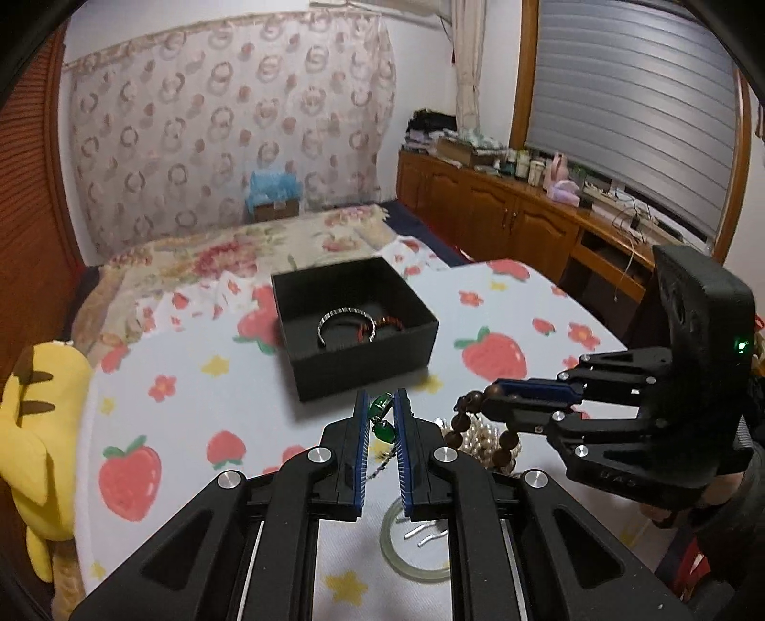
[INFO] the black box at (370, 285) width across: 149 millimetres.
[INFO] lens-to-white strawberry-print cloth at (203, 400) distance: 232 millimetres.
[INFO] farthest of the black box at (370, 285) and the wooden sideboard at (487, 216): The wooden sideboard.
